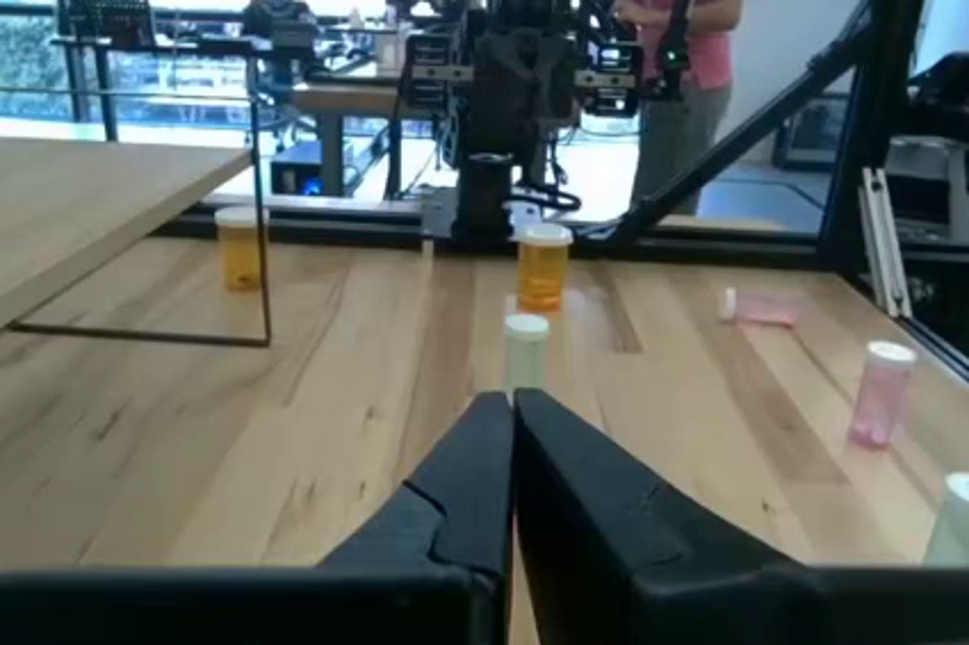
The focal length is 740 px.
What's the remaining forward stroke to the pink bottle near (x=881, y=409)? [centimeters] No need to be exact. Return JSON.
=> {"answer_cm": 30}
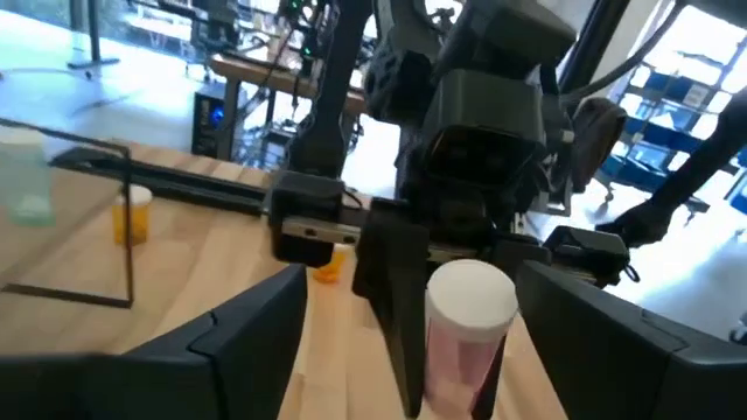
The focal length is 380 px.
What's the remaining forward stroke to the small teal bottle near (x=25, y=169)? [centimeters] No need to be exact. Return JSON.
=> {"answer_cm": 14}
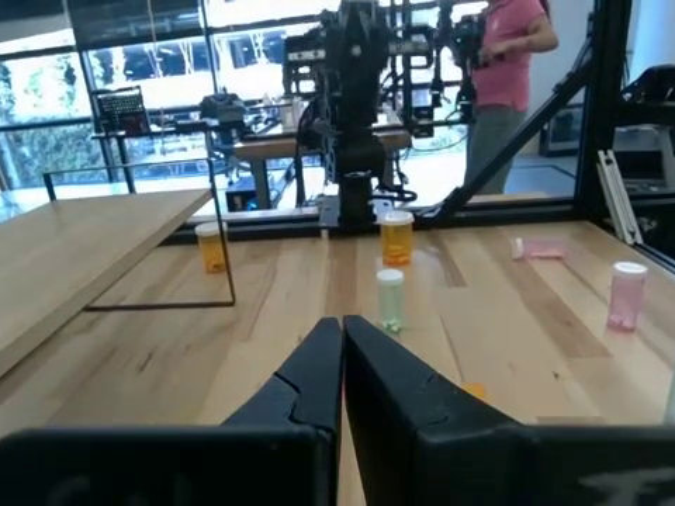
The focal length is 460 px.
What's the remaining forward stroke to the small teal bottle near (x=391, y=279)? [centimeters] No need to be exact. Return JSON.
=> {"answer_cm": 34}
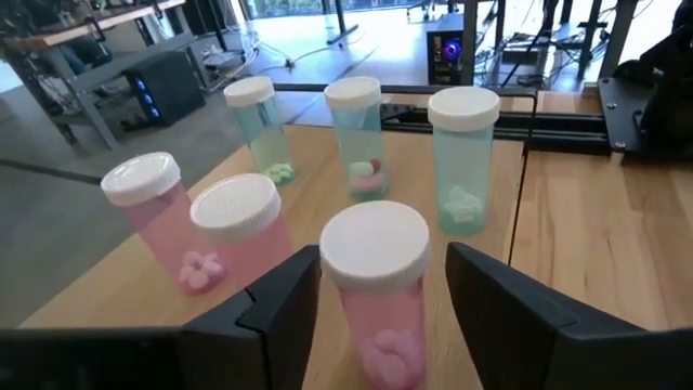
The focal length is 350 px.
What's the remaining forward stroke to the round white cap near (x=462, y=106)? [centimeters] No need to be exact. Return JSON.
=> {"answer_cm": 4}
